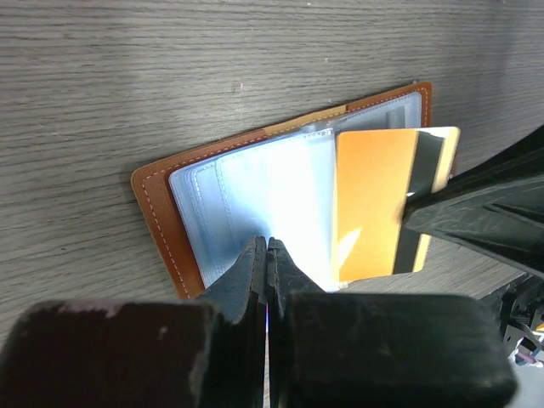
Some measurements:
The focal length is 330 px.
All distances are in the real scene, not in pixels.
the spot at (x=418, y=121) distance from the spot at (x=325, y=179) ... 6.8 centimetres
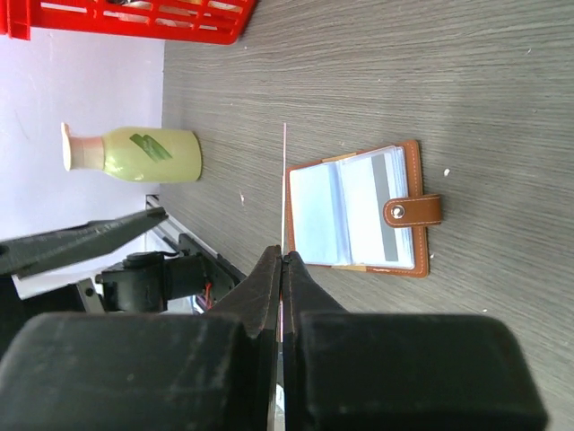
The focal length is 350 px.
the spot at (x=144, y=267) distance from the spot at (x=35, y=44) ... 42.6 centimetres
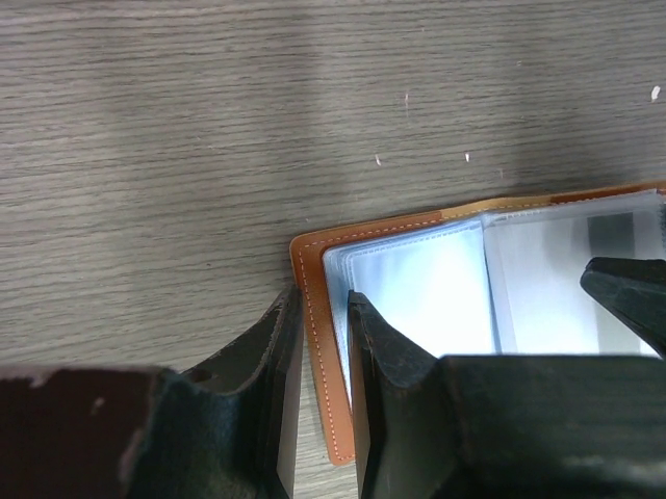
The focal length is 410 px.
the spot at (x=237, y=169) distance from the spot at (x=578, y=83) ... 12.8 centimetres
